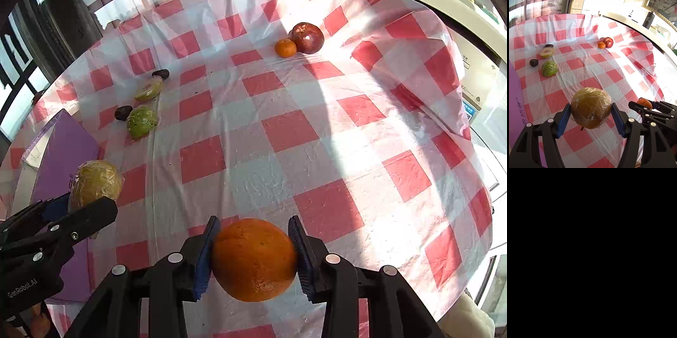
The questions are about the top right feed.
is the plastic-wrapped yellow-brown fruit at (591, 107) closer than 20 centimeters to the camera Answer: yes
Distance of the spot at (652, 100) from camera < 15 centimeters? Answer: no
How much farther from the viewer is the spot at (602, 82) than the wrapped green fruit at (549, 68)? Answer: about 5.2 centimeters
Say how much deeper the spot at (597, 129) sits than the spot at (579, 115). Answer: about 8.4 centimeters
What's the camera depth reading for the spot at (654, 55)? Answer: about 31.9 centimeters
what is distance of the spot at (591, 56) to the camera Answer: about 33.7 centimeters
